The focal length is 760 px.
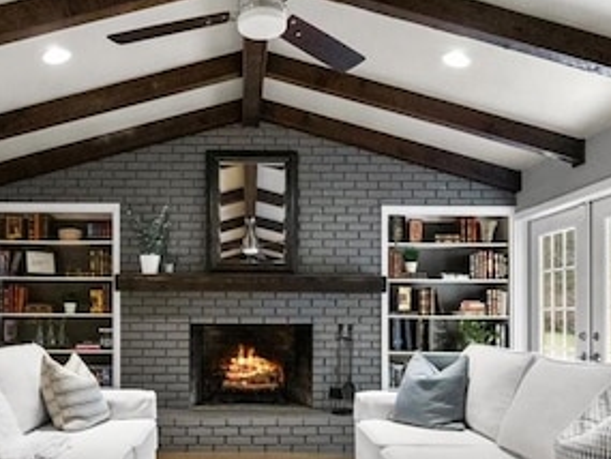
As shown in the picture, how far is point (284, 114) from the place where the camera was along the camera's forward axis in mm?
6468

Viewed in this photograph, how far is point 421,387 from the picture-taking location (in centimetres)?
425

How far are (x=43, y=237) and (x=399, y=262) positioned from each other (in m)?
3.07

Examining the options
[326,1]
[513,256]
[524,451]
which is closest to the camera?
[524,451]

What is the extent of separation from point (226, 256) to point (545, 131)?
2666 millimetres

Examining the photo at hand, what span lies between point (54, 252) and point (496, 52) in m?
4.11

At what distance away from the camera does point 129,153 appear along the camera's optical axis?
6.59 m

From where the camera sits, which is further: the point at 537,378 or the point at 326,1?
the point at 326,1

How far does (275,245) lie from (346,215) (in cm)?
67

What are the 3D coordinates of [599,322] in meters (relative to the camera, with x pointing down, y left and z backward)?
(0.64, -1.97, -5.24)

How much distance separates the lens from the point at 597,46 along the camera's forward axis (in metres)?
3.93

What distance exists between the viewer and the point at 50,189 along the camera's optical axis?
6481mm

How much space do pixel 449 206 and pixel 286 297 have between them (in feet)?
5.26

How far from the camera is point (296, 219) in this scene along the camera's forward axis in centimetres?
658

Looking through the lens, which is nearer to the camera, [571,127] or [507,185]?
[571,127]

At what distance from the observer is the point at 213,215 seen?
649cm

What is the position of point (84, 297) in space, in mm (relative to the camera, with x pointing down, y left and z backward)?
(599, 1949, -6599)

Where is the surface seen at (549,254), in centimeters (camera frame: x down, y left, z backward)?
(21, -191, -617)

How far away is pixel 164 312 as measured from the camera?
20.9 feet

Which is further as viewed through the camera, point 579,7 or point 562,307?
point 562,307

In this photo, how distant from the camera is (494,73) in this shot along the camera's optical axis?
480cm

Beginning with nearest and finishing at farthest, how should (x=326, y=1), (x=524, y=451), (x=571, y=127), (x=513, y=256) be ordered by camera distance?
(x=524, y=451) → (x=326, y=1) → (x=571, y=127) → (x=513, y=256)

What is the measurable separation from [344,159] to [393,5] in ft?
9.41
